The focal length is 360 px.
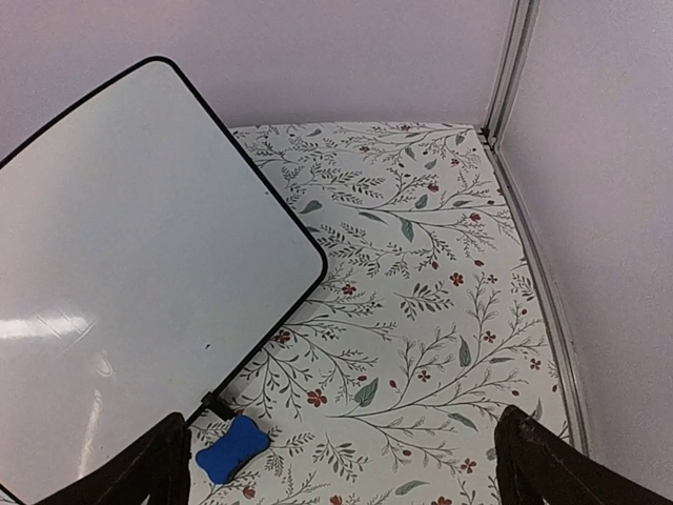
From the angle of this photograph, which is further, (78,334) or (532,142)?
(532,142)

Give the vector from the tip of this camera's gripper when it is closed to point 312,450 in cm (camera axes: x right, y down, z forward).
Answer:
(-2.5, 13.4, 20.5)

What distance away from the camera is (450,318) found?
1.227 ft

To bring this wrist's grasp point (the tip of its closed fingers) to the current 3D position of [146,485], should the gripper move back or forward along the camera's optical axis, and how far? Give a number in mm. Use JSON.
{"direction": "back", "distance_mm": 36}

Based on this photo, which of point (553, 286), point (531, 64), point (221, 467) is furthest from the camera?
point (531, 64)

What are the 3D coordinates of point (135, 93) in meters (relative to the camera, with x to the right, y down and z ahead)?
(-0.192, -0.149, 0.279)

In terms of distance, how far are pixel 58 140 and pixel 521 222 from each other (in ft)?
1.819

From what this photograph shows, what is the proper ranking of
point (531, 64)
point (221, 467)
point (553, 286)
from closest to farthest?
point (221, 467) < point (553, 286) < point (531, 64)

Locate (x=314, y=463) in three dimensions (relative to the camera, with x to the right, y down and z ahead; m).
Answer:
(-0.022, 0.196, 0.291)

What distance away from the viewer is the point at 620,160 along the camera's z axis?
284 millimetres

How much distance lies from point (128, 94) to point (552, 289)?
0.523m

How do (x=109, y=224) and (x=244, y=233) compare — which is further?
(x=244, y=233)

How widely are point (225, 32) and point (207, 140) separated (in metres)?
0.273

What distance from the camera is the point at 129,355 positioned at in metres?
0.268

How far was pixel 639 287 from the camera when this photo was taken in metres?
0.262

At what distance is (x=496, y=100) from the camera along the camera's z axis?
1.801ft

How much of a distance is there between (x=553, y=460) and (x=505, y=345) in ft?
1.061

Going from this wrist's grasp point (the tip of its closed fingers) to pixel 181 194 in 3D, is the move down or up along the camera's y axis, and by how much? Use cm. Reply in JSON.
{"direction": "up", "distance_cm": 10.4}

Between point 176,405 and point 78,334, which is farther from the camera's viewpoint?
point 176,405

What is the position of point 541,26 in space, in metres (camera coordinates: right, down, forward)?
(0.292, -0.322, 0.389)

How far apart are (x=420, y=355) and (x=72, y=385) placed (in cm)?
33.4

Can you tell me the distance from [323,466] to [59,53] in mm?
745

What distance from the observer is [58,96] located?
1.652 feet

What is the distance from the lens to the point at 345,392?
332mm

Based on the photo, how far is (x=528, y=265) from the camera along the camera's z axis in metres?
0.417

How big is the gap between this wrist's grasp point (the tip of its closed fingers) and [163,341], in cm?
24.9

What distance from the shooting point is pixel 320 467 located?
11.37 inches
